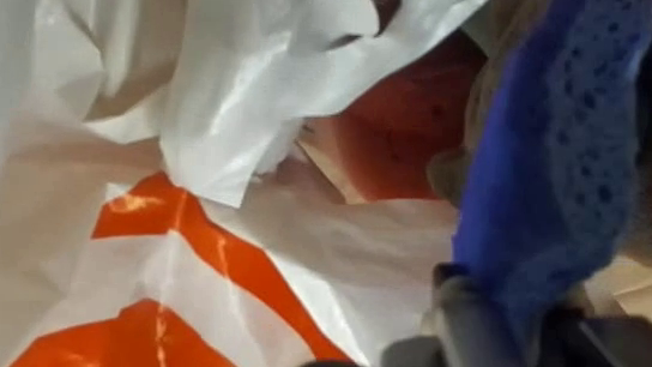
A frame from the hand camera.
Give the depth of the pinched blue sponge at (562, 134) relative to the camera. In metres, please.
About 0.130 m from the camera.
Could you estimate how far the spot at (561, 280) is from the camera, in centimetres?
It's roughly 13.2 cm from the lens.
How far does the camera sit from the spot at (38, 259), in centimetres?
22.1 cm from the camera.
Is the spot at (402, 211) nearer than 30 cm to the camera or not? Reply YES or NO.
YES
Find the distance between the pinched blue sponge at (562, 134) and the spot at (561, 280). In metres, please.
0.022 m or so.
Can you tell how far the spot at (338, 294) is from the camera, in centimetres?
23.3 cm, roughly.
